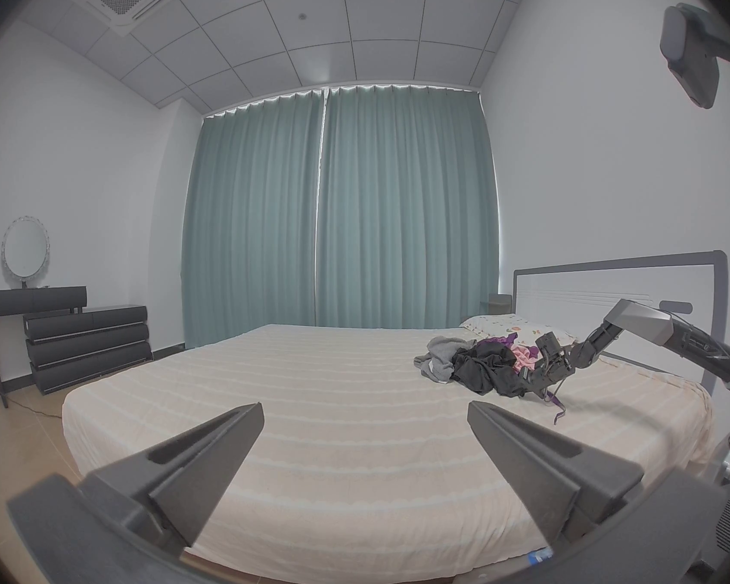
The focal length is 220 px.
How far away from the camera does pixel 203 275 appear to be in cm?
211.0

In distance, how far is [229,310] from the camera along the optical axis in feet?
6.910

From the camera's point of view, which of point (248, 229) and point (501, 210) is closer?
point (501, 210)

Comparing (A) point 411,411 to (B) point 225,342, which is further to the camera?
(B) point 225,342

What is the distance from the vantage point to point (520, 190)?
1463mm

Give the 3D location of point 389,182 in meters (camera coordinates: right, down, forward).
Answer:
(0.224, -1.006, 1.934)

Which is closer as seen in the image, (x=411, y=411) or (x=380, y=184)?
(x=411, y=411)

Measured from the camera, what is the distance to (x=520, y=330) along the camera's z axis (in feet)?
3.297

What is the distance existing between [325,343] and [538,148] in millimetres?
1920

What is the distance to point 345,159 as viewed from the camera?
76.73 inches

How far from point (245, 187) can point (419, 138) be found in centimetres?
182.0

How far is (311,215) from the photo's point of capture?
1990mm

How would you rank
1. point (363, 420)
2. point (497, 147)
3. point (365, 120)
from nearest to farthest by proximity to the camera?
point (363, 420)
point (497, 147)
point (365, 120)

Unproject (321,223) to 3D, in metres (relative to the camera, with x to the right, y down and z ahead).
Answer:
(-0.399, -0.631, 1.986)

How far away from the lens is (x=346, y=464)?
332mm

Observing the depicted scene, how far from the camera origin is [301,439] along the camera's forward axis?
1.298 feet

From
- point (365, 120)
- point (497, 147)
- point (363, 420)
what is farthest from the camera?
point (365, 120)

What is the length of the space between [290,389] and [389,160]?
206.1 centimetres

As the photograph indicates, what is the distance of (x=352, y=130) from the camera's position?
1.932 metres

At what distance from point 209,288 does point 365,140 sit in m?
2.216

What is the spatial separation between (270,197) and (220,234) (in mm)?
671

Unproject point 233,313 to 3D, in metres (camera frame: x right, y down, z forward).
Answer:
(-1.365, 0.214, 2.104)

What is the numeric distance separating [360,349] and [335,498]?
2.706 feet
